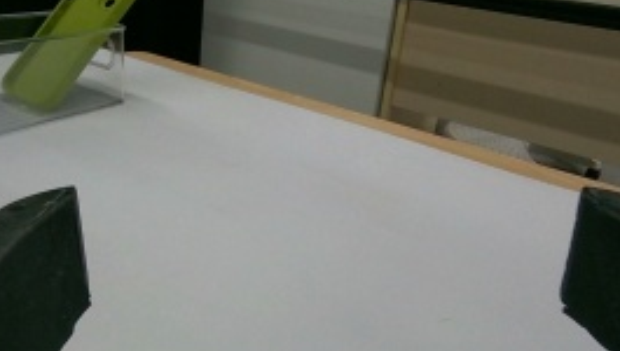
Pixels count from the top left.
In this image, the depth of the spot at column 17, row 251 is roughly 7 cm.
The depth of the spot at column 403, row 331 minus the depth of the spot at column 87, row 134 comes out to -17 cm.
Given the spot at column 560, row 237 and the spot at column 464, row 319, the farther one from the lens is the spot at column 560, row 237.
